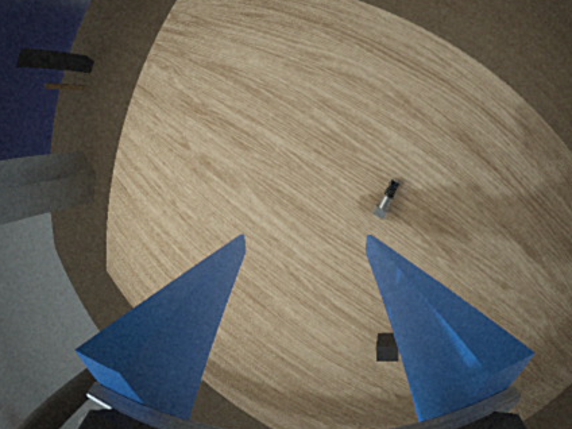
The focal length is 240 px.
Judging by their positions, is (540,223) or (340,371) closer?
(540,223)

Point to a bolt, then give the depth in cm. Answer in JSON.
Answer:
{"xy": [385, 201], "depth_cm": 21.8}

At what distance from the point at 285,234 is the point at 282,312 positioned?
12.0 cm

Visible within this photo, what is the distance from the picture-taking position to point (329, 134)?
240mm

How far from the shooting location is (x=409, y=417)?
0.275 meters

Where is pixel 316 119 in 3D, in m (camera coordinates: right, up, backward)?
(0.032, 0.104, -0.242)

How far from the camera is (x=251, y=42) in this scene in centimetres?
25.0

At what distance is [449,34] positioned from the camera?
0.534 metres

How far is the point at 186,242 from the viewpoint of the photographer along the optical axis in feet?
1.205

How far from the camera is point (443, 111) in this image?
0.609 feet

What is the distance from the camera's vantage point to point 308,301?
0.297 m

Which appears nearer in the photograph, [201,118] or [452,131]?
[452,131]

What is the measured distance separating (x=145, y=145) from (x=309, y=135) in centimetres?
31.3

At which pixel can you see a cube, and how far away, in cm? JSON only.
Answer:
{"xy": [386, 347], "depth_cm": 23.6}

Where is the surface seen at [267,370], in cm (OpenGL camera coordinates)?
(-3.7, -28.4, -36.7)

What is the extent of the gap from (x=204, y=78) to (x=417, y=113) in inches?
11.22

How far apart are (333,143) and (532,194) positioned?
0.240m

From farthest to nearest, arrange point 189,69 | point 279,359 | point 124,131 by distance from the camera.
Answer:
point 124,131 → point 279,359 → point 189,69

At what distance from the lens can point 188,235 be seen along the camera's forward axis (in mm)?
362
